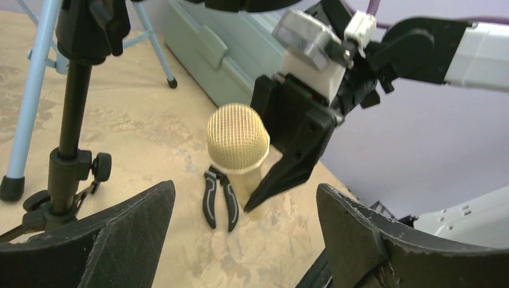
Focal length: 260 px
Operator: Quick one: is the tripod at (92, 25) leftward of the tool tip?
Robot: Yep.
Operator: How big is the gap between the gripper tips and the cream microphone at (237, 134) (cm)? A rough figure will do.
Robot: 4
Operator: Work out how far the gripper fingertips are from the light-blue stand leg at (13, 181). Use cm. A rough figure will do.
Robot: 28
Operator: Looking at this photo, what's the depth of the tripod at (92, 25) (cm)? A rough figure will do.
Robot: 12
